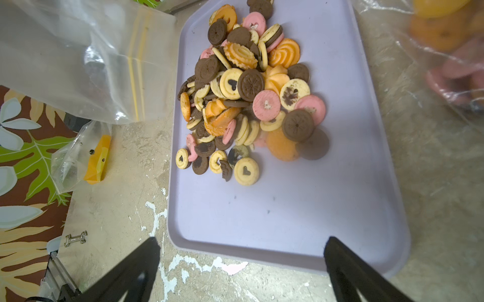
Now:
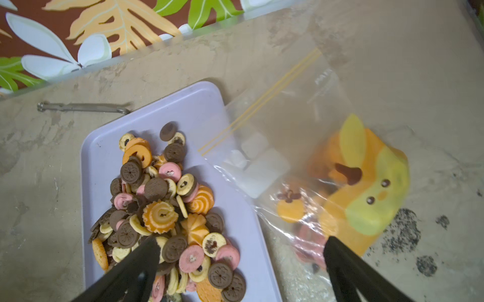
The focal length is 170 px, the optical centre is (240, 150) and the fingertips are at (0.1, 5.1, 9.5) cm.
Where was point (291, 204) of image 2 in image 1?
out of view
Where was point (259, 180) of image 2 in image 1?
out of view
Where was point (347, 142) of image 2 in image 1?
out of view
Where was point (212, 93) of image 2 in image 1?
out of view
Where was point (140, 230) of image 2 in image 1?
[220, 57]
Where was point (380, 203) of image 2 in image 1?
out of view
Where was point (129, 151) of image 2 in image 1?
[217, 16]
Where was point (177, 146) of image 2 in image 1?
[264, 2]
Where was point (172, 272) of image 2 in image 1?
[244, 121]
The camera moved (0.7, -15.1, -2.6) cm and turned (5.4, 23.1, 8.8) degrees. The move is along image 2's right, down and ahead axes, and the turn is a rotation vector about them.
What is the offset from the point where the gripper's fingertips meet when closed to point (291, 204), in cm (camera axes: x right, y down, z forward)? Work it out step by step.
Same point in image 1: out of view, so can't triangulate
Estimated depth: about 17.8 cm
Right of the camera: about 5.3 cm
Down from the camera: about 5.3 cm
From the fingertips = (right, down, depth) - fingertips = (5.3, 5.3, 17.8) - (0.1, 5.1, 9.5) = (5.2, 0.2, 8.3) cm
Between the fingers? no
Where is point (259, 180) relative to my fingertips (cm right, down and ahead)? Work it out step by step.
Same point in image 1: out of view, so can't triangulate
Estimated depth: about 17.8 cm
Right of the camera: about 2.0 cm
Down from the camera: about 2.9 cm
From the fingertips = (right, down, depth) - fingertips = (2.0, 2.9, 17.8) - (0.1, 5.1, 9.5) = (1.9, -2.2, 8.3) cm
Between the fingers? no
